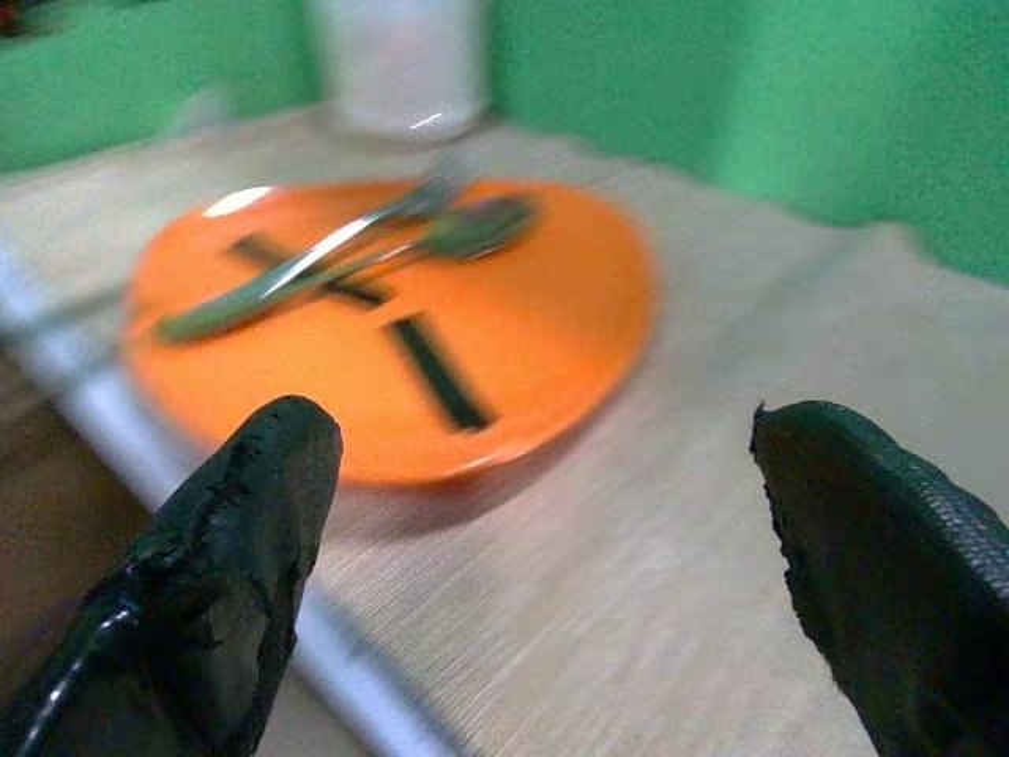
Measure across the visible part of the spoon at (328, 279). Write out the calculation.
Physical size ≈ 18.9 cm
Edge pixels: (158, 336), (534, 210)
Size in pixels = √((534 - 158)² + (336 - 210)²) = 397 px
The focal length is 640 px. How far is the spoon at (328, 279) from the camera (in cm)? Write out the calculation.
Depth = focal length × physical size / size in pixels = 640 × 18.9 / 397 = 30.5 cm
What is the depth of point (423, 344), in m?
0.267
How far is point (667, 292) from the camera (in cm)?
30.6
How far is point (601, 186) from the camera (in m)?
0.394
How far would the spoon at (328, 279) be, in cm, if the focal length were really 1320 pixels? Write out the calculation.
Depth = focal length × physical size / size in pixels = 1320 × 18.9 / 397 = 62.8 cm
